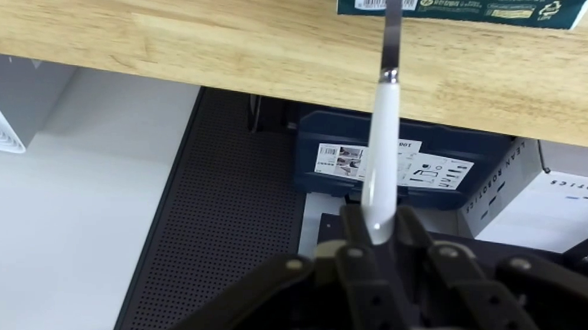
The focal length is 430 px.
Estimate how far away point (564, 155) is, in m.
0.689
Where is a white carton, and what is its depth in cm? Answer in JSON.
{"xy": [560, 187], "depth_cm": 70.7}
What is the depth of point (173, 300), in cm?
83.6
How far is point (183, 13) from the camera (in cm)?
34.5
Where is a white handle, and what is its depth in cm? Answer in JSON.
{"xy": [379, 186], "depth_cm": 15.7}
